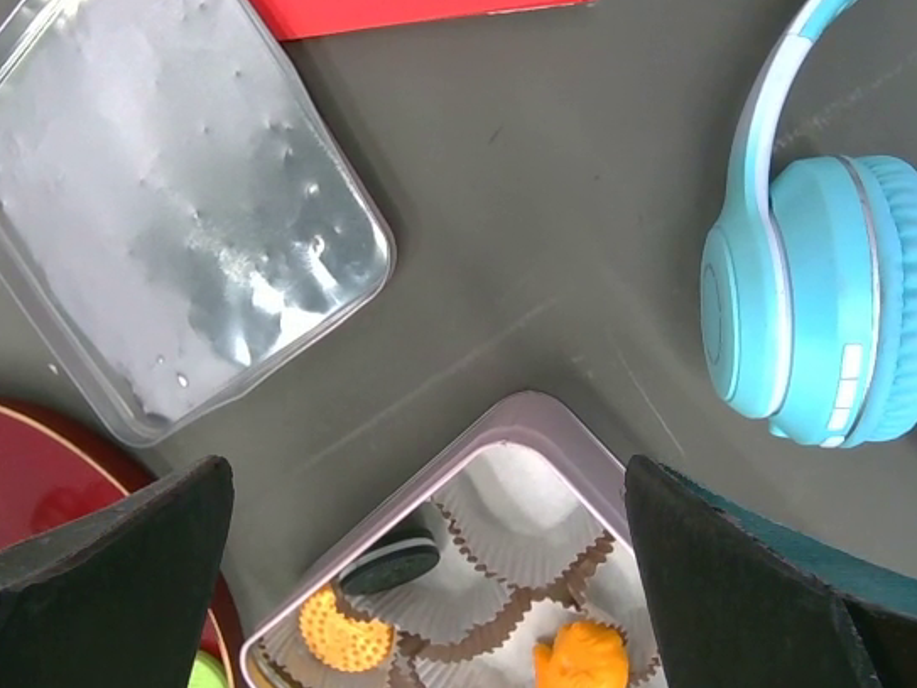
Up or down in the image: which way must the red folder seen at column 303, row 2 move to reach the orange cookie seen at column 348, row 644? down
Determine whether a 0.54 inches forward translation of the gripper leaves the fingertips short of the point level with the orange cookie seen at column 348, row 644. yep
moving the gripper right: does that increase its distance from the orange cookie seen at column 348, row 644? yep
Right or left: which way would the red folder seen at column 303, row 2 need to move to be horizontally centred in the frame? right
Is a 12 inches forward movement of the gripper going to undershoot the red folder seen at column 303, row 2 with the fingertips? nope
